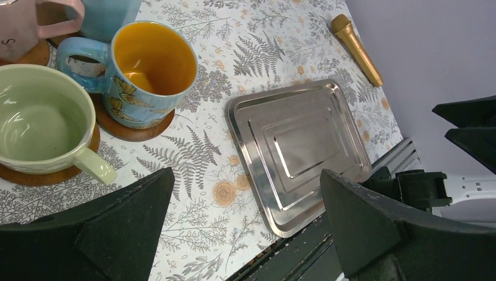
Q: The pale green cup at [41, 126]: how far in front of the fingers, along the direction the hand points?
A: 11.1 centimetres
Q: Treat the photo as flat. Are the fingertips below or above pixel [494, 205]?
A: above
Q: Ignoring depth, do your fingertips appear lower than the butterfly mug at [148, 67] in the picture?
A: yes
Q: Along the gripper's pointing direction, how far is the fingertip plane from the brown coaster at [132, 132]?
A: 14.3 centimetres
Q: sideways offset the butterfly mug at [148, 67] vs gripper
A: 13.1 centimetres to the left
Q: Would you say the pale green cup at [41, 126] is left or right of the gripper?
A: left
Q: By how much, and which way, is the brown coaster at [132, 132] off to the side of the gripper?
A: 15.3 centimetres to the left
